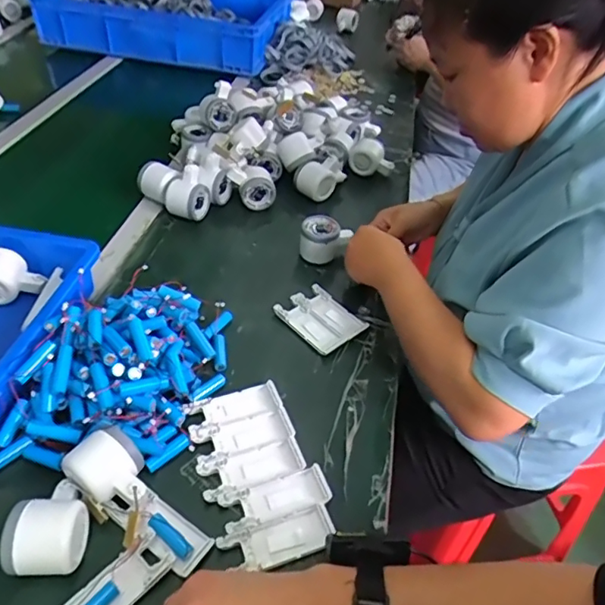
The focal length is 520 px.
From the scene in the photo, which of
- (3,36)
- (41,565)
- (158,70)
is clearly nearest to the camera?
(41,565)

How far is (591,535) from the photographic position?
148.7 cm

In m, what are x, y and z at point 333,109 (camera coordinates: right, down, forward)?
(0.068, -0.417, 1.134)

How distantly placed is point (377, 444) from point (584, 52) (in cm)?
45.5

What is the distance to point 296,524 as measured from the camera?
0.497 m

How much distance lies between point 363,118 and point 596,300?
73.6 centimetres

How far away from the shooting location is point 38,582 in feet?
1.468

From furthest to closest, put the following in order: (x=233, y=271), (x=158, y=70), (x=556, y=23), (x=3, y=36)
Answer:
(x=3, y=36), (x=158, y=70), (x=233, y=271), (x=556, y=23)

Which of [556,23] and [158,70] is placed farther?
[158,70]

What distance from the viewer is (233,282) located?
753 mm

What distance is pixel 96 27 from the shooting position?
139.6cm

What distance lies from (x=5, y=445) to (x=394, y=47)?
1.359 metres

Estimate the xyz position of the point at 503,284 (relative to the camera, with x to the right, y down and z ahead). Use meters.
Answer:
(0.211, -0.019, 0.552)

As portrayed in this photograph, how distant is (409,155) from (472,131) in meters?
0.479

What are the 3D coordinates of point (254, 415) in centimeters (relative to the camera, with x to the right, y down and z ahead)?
(-5.4, 12.7, 58.9)

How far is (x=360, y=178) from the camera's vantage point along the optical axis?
3.331ft

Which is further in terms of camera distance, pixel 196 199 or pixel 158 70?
pixel 158 70

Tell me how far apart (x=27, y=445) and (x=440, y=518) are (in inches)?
22.97

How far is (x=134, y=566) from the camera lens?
1.488 ft

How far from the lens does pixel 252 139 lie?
3.129 ft

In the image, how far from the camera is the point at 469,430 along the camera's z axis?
0.576 meters

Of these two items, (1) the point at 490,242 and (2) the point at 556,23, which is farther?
(1) the point at 490,242

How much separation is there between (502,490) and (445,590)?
436mm
